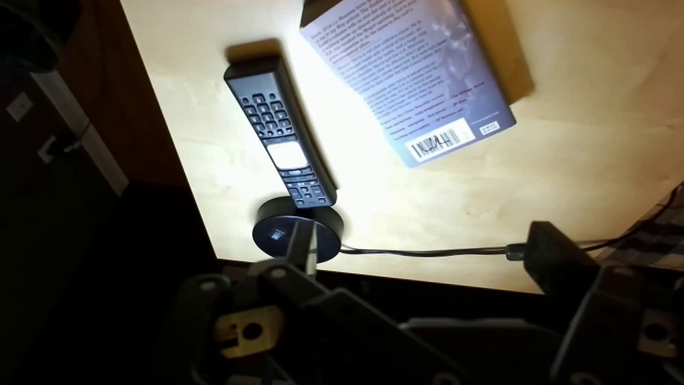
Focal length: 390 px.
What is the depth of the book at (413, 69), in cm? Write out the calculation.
Real span: about 9.3 cm
Edge pixels: (359, 96), (476, 39)
Span in the image = sqrt((476 - 359)^2 + (96 - 39)^2) = 130 px
Distance from the camera = focal length * real span / span in the image = 390 * 9.3 / 130 = 27.9 cm
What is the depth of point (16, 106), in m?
1.36
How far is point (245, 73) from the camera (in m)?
0.33
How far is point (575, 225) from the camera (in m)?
0.47
